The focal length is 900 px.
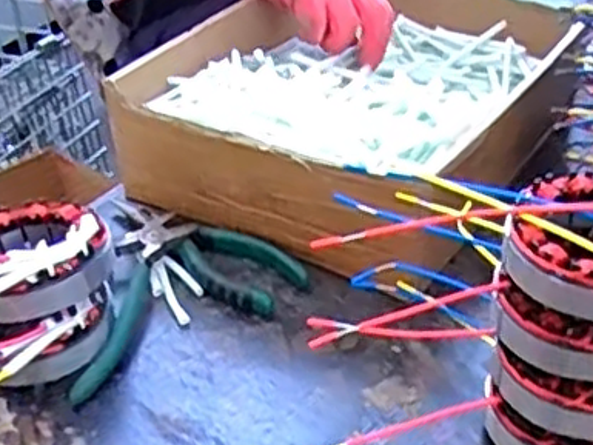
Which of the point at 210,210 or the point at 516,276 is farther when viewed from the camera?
the point at 210,210

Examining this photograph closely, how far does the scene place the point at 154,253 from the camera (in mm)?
567

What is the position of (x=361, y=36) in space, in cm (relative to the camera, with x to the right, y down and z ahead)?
(4.9, -14.0, 67.2)

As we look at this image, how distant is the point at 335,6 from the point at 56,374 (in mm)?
332

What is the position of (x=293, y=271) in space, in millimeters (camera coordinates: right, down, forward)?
(-2, 31, 571)

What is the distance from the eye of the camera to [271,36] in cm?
72.5

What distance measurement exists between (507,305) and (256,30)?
0.39m

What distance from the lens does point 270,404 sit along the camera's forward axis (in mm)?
482

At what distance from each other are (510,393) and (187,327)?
0.20m

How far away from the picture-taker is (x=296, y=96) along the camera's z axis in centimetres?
61.5

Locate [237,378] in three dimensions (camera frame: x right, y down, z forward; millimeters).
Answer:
(-32, 86, 500)

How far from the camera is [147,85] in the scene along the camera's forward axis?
2.021 ft

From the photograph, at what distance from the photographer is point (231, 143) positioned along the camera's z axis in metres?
0.55

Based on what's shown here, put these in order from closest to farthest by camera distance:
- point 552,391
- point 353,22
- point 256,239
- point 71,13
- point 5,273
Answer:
point 552,391 < point 5,273 < point 256,239 < point 353,22 < point 71,13

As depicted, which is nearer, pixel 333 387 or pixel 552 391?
pixel 552 391

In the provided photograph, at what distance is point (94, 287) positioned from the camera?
0.48 meters

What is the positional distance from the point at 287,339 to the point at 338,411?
6.4 cm

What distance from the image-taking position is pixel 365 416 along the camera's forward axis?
469 mm

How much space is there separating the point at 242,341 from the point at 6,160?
90.5 centimetres

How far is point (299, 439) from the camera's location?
0.46 metres

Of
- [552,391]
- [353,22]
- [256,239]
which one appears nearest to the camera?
[552,391]

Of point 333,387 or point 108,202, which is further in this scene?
point 108,202

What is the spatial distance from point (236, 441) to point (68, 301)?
11.4 cm
